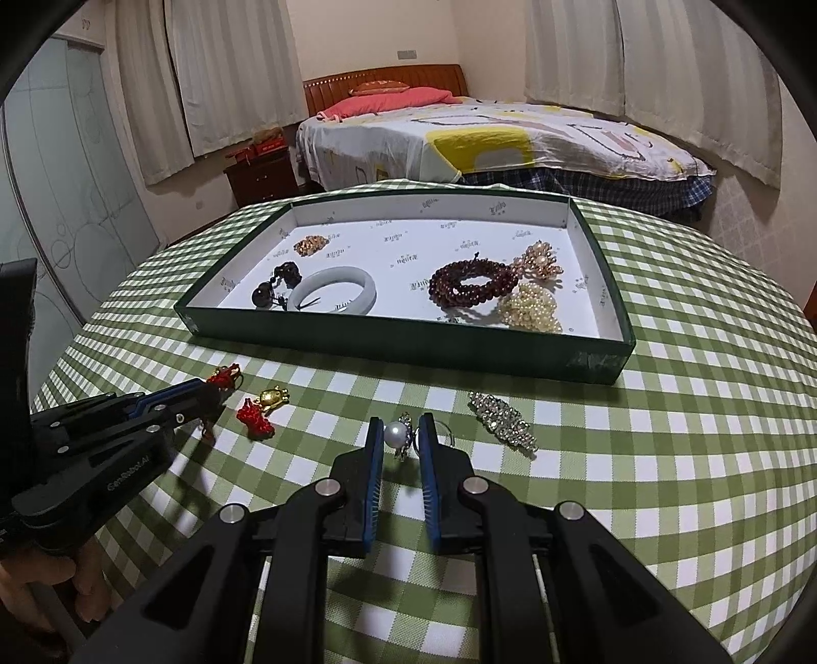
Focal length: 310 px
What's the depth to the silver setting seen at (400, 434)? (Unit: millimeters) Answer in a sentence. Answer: From the lens, the silver setting seen at (400, 434) is about 119 mm away.
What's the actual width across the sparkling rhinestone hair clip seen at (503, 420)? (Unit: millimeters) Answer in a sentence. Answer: The estimated width of the sparkling rhinestone hair clip seen at (503, 420) is 17 mm.
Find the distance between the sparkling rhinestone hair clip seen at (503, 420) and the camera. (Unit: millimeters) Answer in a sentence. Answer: The distance between the lens and the sparkling rhinestone hair clip seen at (503, 420) is 143 mm.
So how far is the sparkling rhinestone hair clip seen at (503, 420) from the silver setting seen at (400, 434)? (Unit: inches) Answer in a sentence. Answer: The sparkling rhinestone hair clip seen at (503, 420) and the silver setting seen at (400, 434) sit about 2.2 in from each other.
